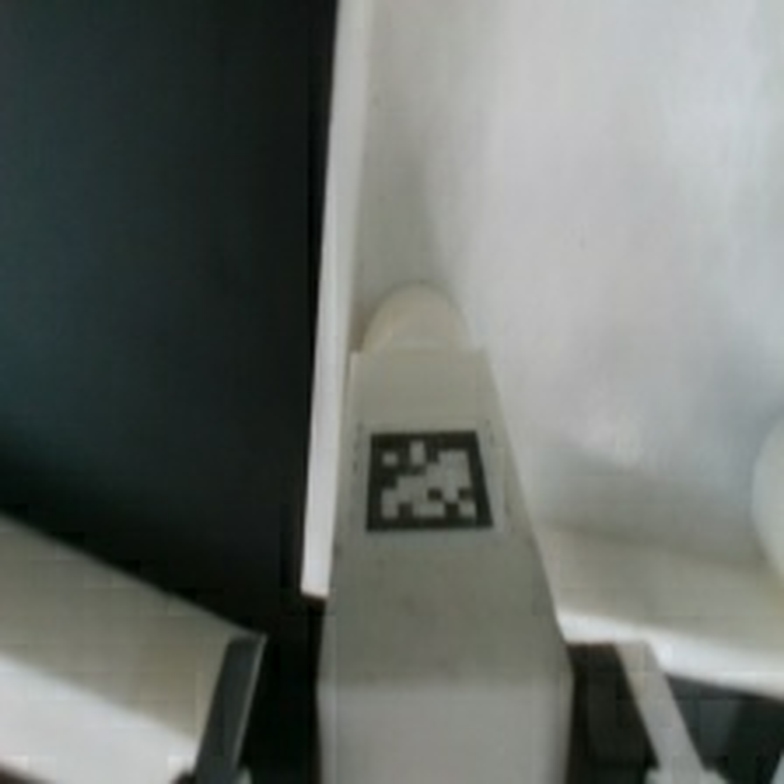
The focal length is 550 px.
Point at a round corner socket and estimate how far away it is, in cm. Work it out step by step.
Location: (414, 316)
Opposite edges: (371, 321), (459, 317)
Size in pixels = sqrt((459 - 371)^2 + (321 - 317)^2) = 88 px
Actual size: about 2.4 cm
Depth = focal length * actual size / size in pixels = 550 * 2.4 / 88 = 15.0 cm
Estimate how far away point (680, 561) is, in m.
0.168
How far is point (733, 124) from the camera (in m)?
0.143
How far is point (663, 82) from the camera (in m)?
0.141
